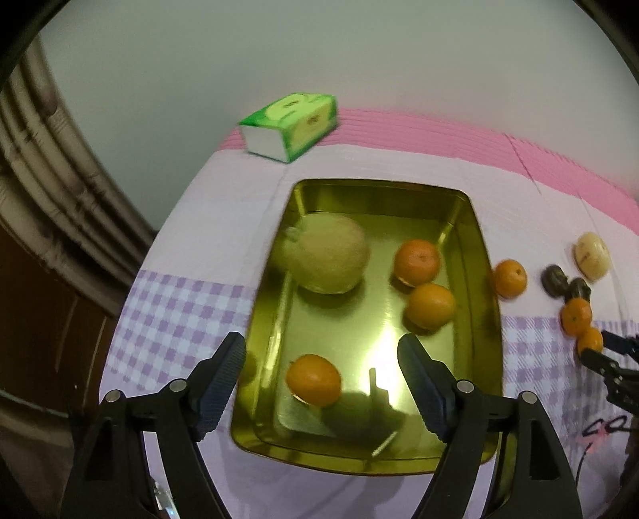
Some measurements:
Input: Does the large yellow-green pear-like fruit at pixel (324, 251) fall short of being as far from the camera as the green tissue pack?
Output: yes
Input: Suppose a radar at the camera lens pinged once. Would the echo off the large yellow-green pear-like fruit at pixel (324, 251) arrive after the echo off the green tissue pack?
Output: no
